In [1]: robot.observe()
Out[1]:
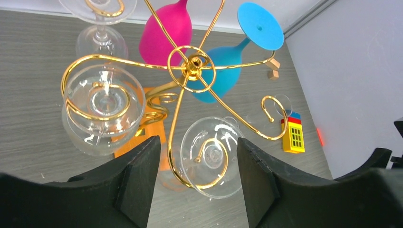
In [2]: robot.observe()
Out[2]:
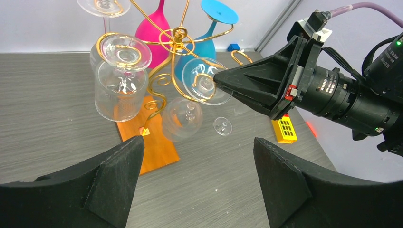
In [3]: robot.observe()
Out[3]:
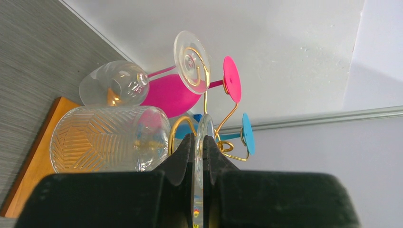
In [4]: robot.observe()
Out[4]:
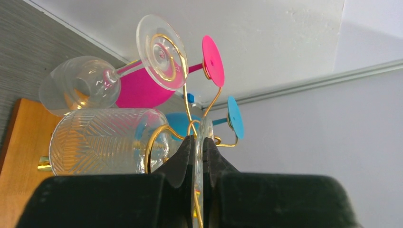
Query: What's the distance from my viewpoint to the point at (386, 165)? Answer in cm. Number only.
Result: 69.1
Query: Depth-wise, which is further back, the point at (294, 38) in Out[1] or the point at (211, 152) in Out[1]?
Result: point at (294, 38) in Out[1]
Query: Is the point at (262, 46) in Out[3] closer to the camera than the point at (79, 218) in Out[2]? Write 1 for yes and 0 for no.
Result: 0
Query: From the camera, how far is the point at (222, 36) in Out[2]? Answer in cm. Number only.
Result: 85.9
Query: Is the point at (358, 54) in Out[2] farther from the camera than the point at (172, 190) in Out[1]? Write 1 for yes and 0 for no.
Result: 1
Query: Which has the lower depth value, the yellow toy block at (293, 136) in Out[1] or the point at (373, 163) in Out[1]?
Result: point at (373, 163) in Out[1]
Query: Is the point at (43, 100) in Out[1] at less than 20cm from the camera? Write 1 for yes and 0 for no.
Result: 0
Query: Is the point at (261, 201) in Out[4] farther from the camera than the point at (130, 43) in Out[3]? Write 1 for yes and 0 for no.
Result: 0
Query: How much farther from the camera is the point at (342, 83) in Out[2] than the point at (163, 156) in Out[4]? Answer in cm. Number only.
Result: 8.6
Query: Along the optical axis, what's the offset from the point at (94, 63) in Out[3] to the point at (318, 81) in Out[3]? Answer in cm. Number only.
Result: 16.9
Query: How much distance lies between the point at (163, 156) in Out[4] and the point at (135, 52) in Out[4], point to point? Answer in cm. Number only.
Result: 53.2
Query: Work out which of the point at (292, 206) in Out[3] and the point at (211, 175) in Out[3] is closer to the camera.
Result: point at (292, 206) in Out[3]
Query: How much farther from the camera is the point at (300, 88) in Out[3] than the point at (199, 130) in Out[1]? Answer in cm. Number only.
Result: 52.0
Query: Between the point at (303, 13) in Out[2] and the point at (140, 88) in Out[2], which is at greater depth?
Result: point at (303, 13) in Out[2]
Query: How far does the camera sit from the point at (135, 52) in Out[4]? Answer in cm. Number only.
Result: 60.8
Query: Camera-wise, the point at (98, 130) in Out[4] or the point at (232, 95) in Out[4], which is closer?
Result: point at (98, 130) in Out[4]
